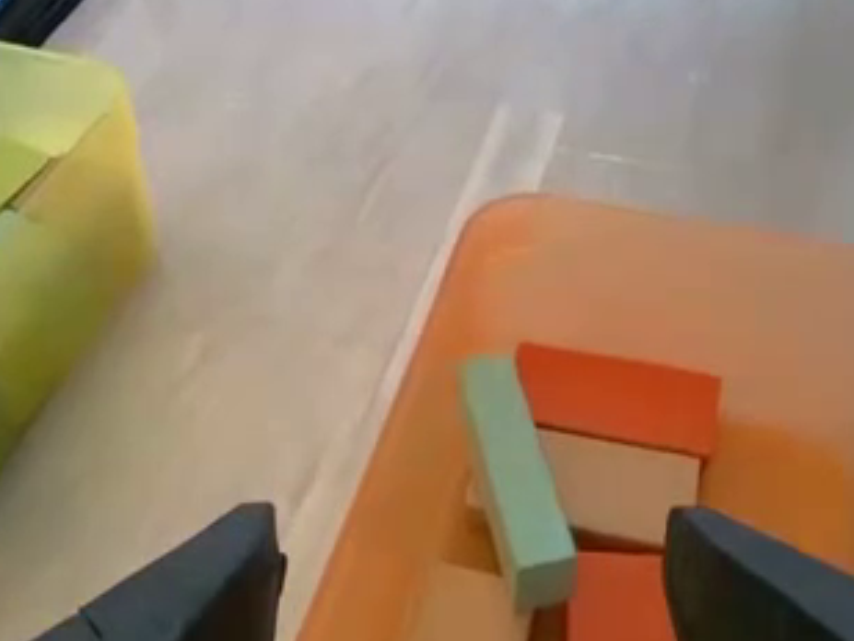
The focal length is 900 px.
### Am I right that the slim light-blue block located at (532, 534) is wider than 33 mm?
no

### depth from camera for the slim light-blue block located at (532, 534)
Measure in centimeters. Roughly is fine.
21 cm

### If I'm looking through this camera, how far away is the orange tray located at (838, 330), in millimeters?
236 mm

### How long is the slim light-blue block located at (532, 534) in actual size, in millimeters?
66 mm

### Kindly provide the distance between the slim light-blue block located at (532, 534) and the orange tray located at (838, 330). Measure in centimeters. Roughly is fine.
10 cm

